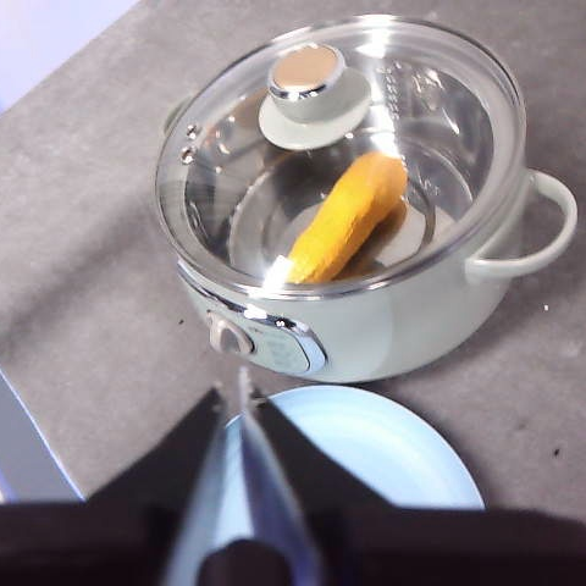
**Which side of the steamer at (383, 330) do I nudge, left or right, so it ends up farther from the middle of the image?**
Left

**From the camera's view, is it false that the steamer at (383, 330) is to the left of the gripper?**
Yes

